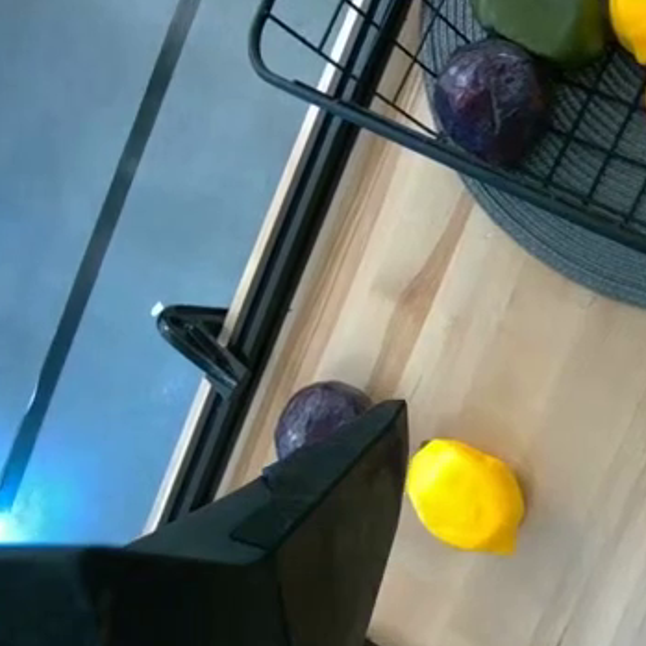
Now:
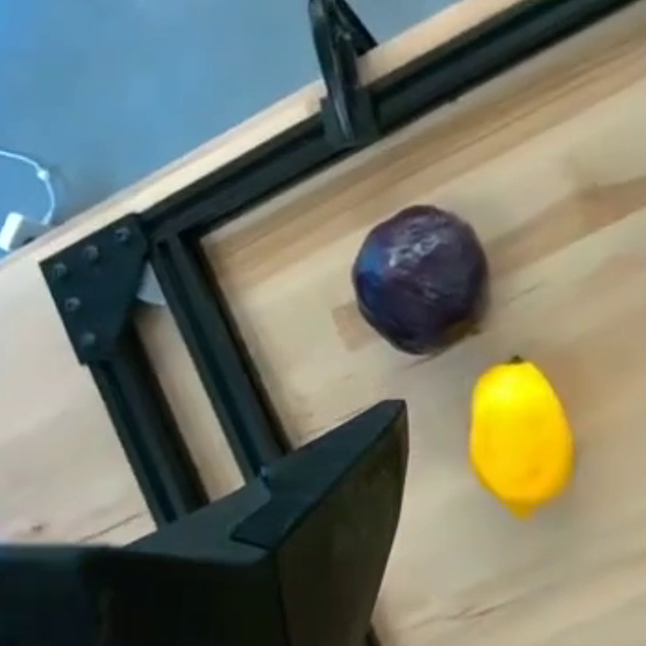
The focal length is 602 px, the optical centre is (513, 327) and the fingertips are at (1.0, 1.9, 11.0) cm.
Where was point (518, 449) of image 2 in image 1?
[457, 504]
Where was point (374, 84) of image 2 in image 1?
[231, 340]
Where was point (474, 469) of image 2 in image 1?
[436, 539]
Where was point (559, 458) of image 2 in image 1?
[492, 488]
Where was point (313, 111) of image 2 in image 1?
[211, 386]
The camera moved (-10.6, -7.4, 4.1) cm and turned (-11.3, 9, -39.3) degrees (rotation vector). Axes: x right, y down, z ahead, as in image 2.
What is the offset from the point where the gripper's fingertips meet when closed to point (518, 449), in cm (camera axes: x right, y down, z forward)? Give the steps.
Same point in image 1: (457, 504)
Lens distortion: small
Without the rotation = (457, 504) rotated by (11.3, -9, 39.3) degrees = (307, 287)
Disparity in x = 307 − 518 = -211 px
Pixels from centre = 307 − 513 = -206 px
Depth = (focal length × move right − pixels from centre × move ahead) ÷ disparity = (602 × (-10.6) − (-206) × 4.1) ÷ (-211) = (-6381.2 − (-844.6)) ÷ (-211) = -5536.6 ÷ (-211) = 26.2 cm
Right of the camera = (x − centre x) × depth ÷ focal length = (518 − 513) × 26.2 ÷ 602 = 0.2 cm
Down from the camera = (y − centre y) × depth ÷ focal length = (449 − 327) × 26.2 ÷ 602 = 5.3 cm
From the fingertips = (right, down, depth) − fingertips = (0.2, 5.3, 26.2) − (1.0, 1.9, 11.0) = (-0.8, 3.4, 15.2) cm
Would closing now pinch that exact spot? no
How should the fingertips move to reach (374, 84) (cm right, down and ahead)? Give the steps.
Same point in image 1: (231, 340)
Lens distortion: small
Without the rotation = (231, 340) rotated by (11.3, -9, 39.3) degrees = (203, -18)
Disparity in x = 203 − 374 = -171 px
Pixels from centre = 203 − 513 = -310 px
Depth = (focal length × move right − pixels from centre × move ahead) ÷ disparity = (602 × (-10.6) − (-310) × 4.1) ÷ (-171) = (-6381.2 − (-1271)) ÷ (-171) = -5110.2 ÷ (-171) = 29.9 cm
Right of the camera = (x − centre x) × depth ÷ focal length = (374 − 513) × 29.9 ÷ 602 = -6.9 cm
Down from the camera = (y − centre y) × depth ÷ focal length = (84 − 327) × 29.9 ÷ 602 = -12.1 cm
From the fingertips = (right, down, depth) − fingertips = (-6.9, -12.1, 29.9) − (1.0, 1.9, 11.0) = (-7.9, -14.0, 18.9) cm
Would closing now pinch that exact spot? no
